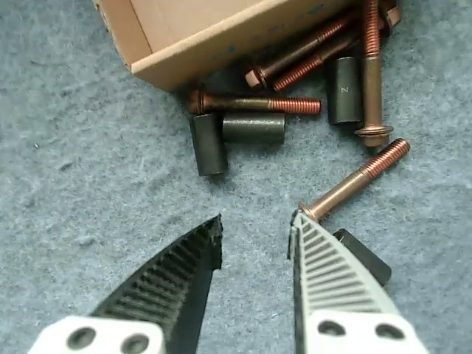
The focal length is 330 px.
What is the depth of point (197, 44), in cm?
14.6
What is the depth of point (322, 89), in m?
0.192
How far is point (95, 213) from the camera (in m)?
0.212
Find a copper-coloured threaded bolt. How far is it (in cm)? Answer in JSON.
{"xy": [258, 75], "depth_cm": 18.4}
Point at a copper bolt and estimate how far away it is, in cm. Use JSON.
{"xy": [202, 102], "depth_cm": 18.7}
